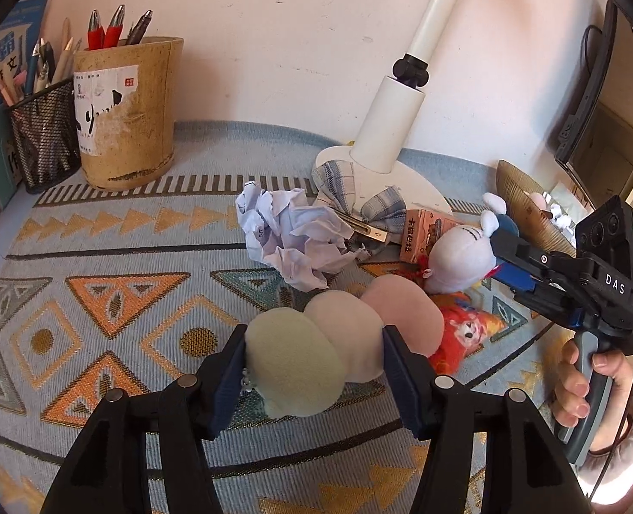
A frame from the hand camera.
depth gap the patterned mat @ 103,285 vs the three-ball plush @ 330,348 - 2.2 centimeters
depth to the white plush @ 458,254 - 14.7 centimeters
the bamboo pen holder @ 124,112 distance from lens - 13.2 centimeters
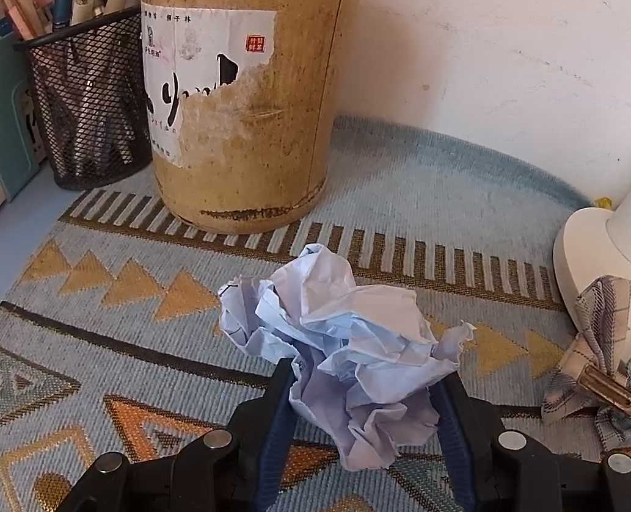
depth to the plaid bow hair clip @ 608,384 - 9.9 centimeters
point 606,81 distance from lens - 18.3 centimeters
